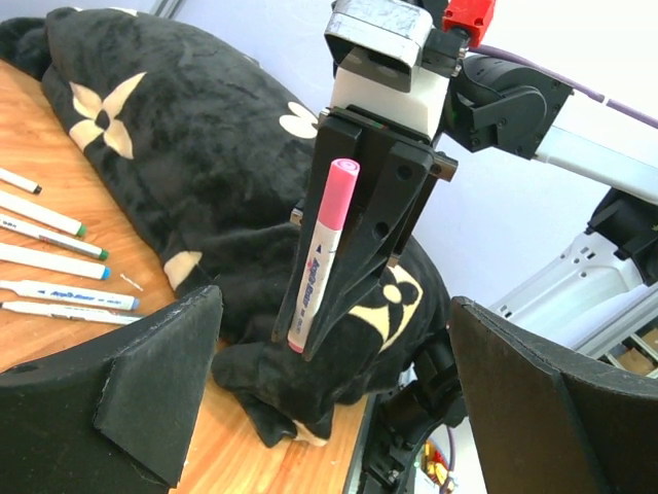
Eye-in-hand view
Input: Length of the straight line joining the surface at (125, 84) and the surface at (357, 452)? I need it in centimetres.
Output: roughly 51.1 cm
Input: Is the surface at (108, 53) nearer the camera than the surface at (345, 234), or is it the reverse?
Output: I'd say the surface at (345, 234).
Input: How far is the surface at (430, 353) from where the picture was taken? I need it in centimetres.
Output: Close to 48.1 cm.
